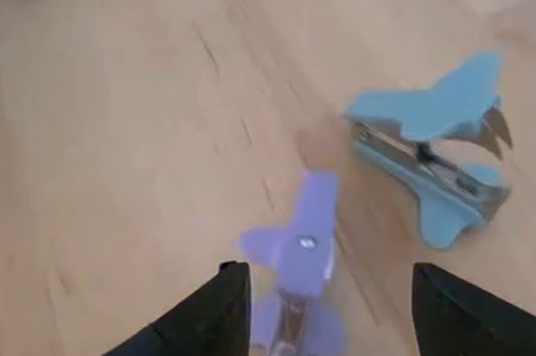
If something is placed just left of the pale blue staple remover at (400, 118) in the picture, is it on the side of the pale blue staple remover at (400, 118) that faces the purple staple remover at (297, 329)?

Yes

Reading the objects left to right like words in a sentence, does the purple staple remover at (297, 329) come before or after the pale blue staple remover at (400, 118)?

Before

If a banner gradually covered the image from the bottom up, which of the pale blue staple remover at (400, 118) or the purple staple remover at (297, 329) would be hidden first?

The purple staple remover

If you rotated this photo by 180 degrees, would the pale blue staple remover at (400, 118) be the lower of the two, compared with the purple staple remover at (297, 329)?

Yes

